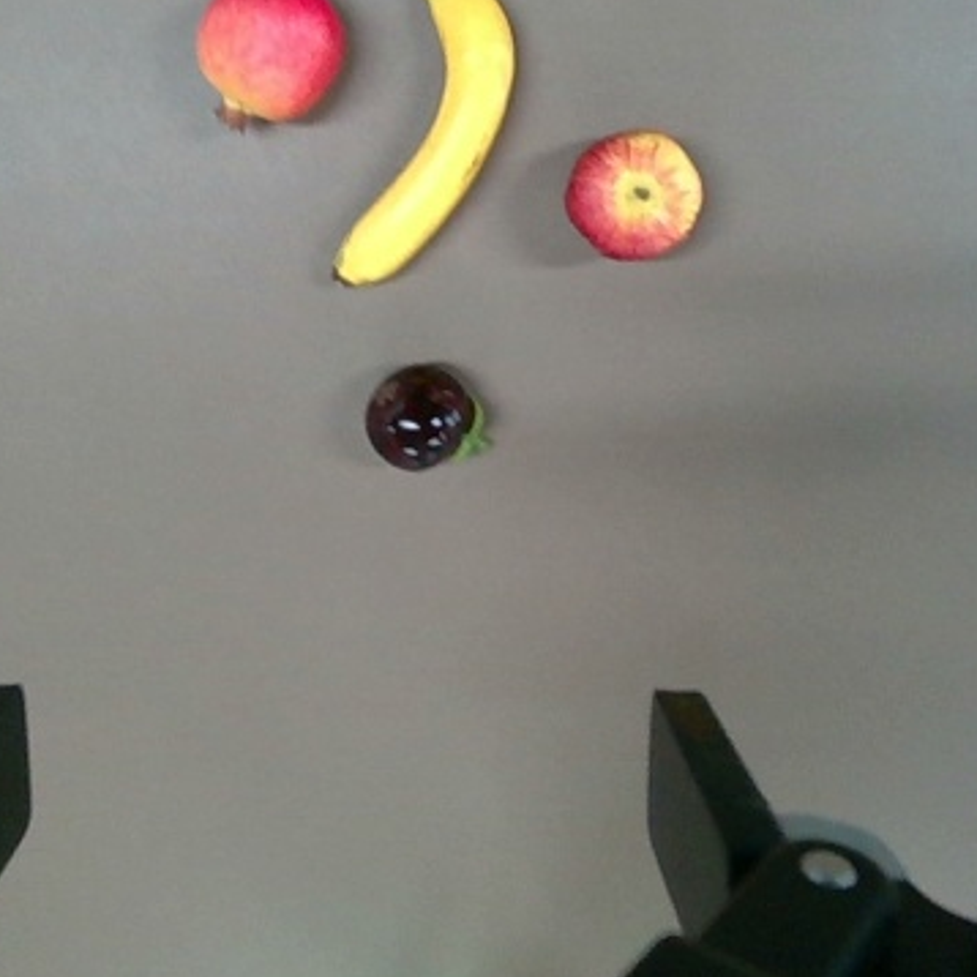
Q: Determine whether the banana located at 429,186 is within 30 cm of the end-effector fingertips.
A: No.
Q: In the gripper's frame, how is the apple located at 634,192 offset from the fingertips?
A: Right 12.9 cm, up 10.8 cm and forward 39.7 cm.
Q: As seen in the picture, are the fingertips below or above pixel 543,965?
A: Above.
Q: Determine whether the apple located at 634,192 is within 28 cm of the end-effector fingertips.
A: No.
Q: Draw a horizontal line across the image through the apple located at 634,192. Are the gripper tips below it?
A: Yes.
